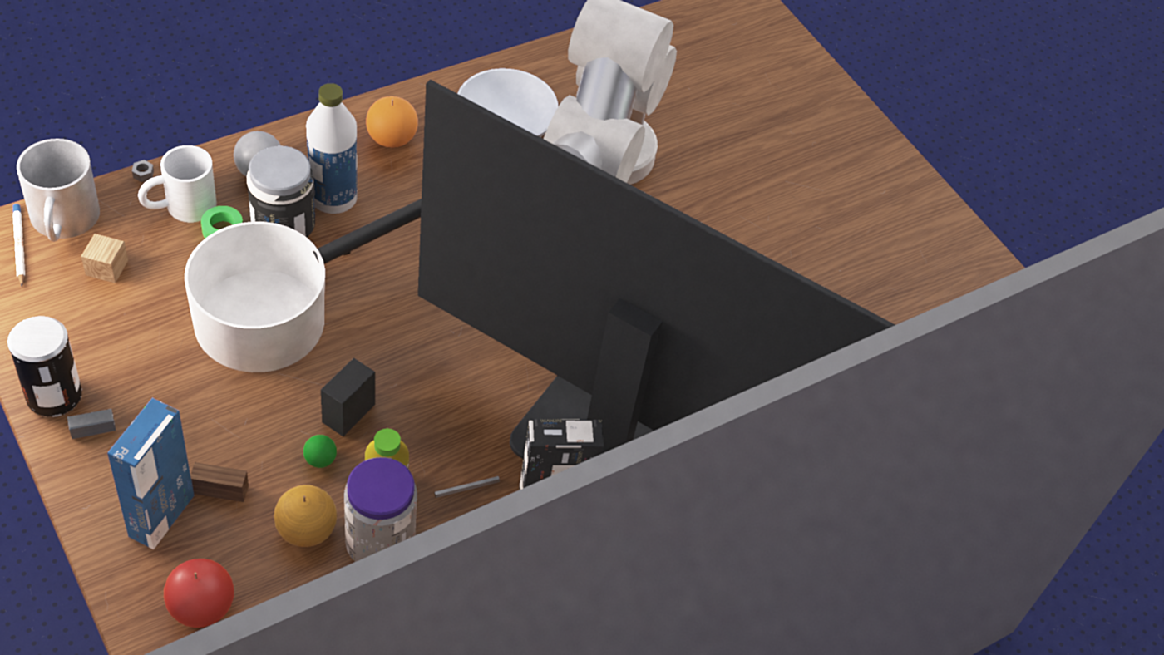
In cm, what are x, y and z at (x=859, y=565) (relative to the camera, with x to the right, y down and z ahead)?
(32.6, 28.0, 180.3)

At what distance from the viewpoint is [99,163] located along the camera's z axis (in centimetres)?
294.6

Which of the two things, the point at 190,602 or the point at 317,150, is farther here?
the point at 317,150

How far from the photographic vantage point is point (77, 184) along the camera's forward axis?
1.963 m

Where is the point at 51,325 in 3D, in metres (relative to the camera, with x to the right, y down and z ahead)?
(-0.619, -0.002, 1.788)

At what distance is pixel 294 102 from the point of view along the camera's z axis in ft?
10.173

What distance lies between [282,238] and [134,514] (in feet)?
1.400

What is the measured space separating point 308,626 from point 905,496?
775 millimetres

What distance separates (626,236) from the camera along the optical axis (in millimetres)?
1627

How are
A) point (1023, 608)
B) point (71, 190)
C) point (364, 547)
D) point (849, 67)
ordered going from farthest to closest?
1. point (849, 67)
2. point (1023, 608)
3. point (71, 190)
4. point (364, 547)

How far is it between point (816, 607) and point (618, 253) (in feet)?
1.691

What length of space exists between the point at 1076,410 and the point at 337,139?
0.978 meters

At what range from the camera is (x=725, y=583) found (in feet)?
5.247

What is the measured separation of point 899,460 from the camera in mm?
1597

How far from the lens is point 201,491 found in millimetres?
1805

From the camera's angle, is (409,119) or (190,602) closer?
(190,602)

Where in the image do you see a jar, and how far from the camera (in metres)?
(378, 506), 1.680 metres

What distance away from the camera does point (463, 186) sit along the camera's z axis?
1724 mm
